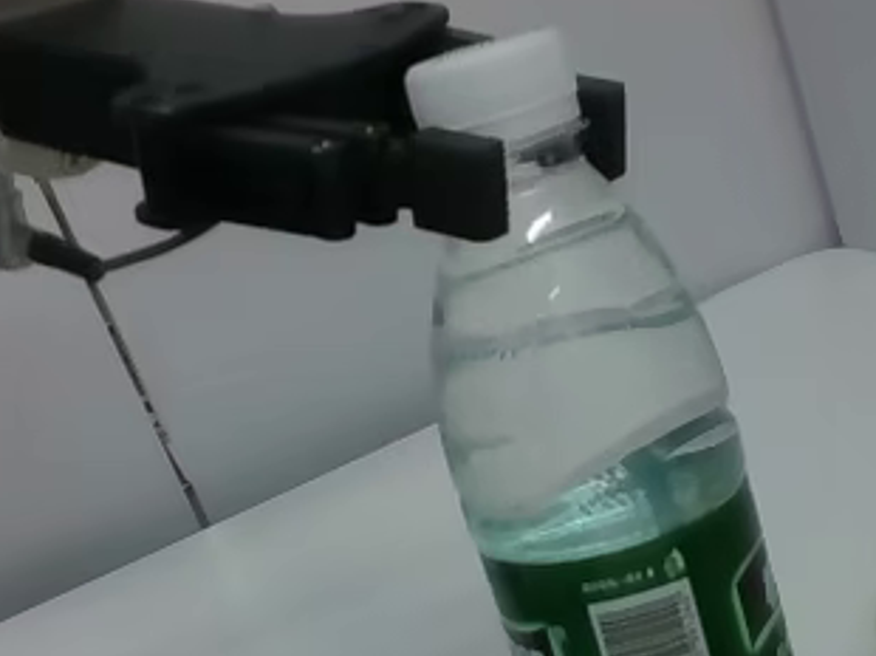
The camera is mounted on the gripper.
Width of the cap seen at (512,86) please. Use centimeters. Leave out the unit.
1.9

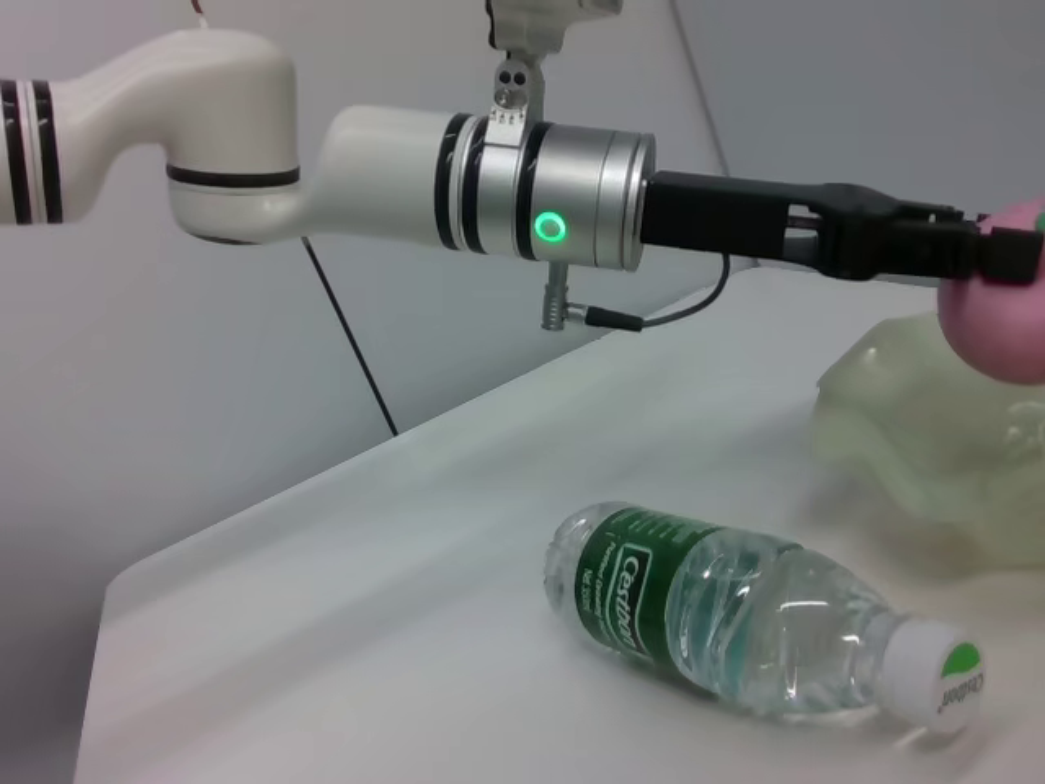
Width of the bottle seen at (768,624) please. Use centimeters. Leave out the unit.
5.9

